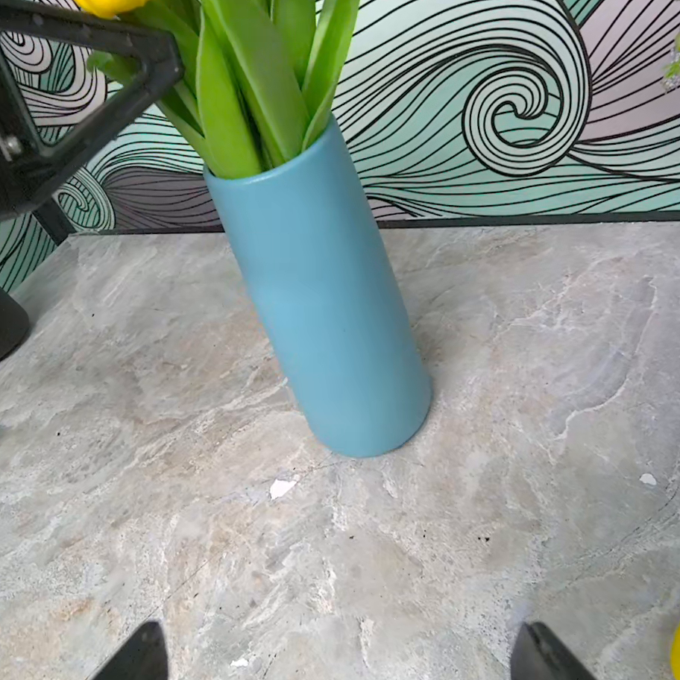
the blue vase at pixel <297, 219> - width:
3.4 in
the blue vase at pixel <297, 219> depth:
10.1 in
